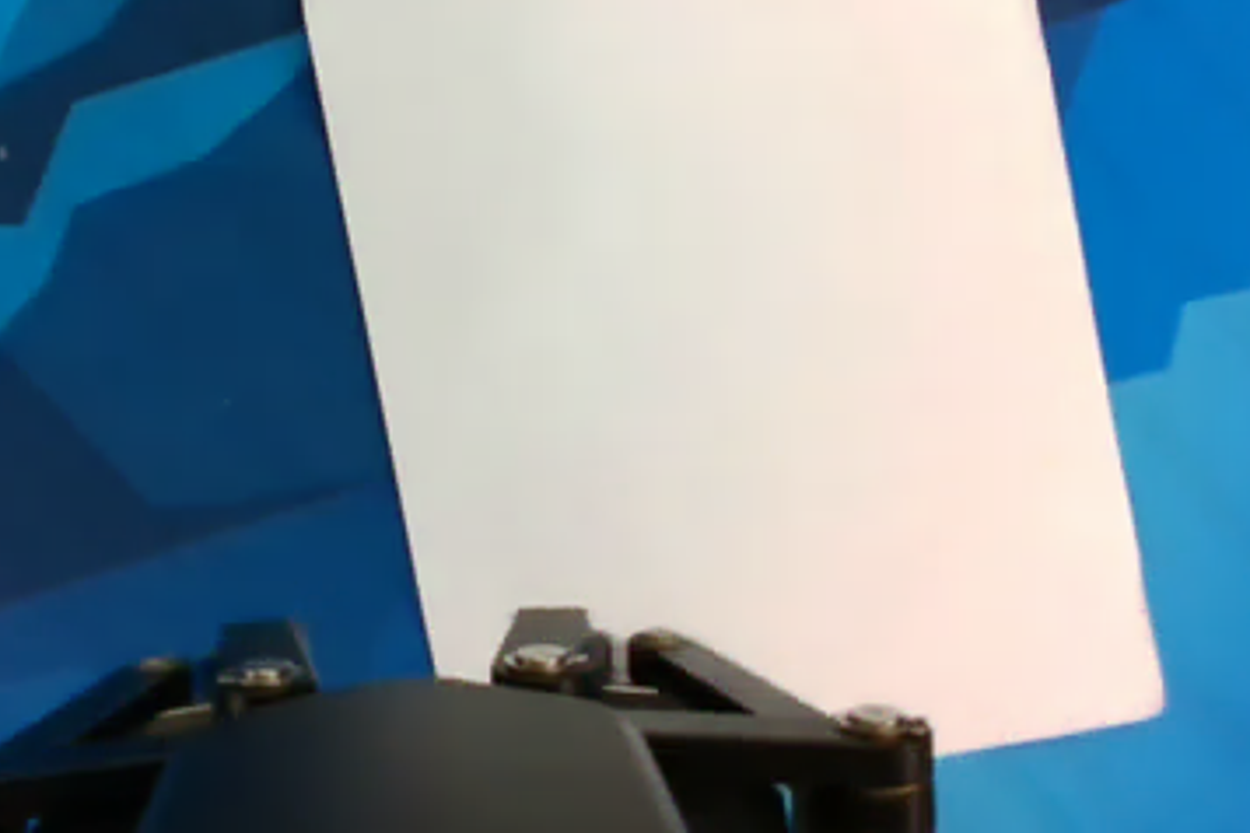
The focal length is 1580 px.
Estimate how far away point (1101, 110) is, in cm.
46.6
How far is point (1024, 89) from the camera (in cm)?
46.6
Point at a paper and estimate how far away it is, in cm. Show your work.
Position in the image: (681, 75)
Endpoints: (373, 345), (1072, 215)
Size in pixels = sqrt((1072 - 373)**2 + (345 - 215)**2) = 711 px
Real size ~ 21.0 cm
Distance from the camera = focal length * real size / size in pixels = 1580 * 21.0 / 711 = 46.7 cm
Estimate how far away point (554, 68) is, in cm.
47.1
